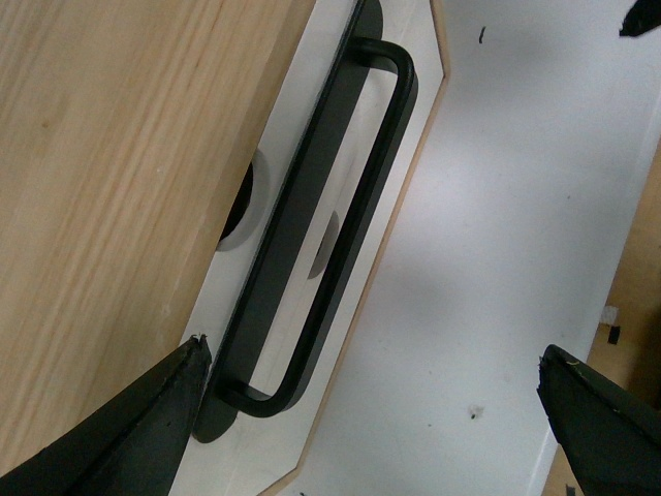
From where this photo was taken, how far away is the handle at (388,133)? Use cm. Leave out the unit. -> 17.9
Say how far the handle at (388,133) is from point (304,152). Use cm. Leave out the unit. -> 3.9
Does point (472,202) appear deeper in the image than point (304,152)? -> yes
camera to point (207,169) longer than camera to point (55,188)? -> no
Along the viewing direction, how far away is point (321,295)? Use cm. Leave out the unit. -> 17.6
Quick one: depth of point (34,179)? Use cm. Leave out the unit. -> 17.3
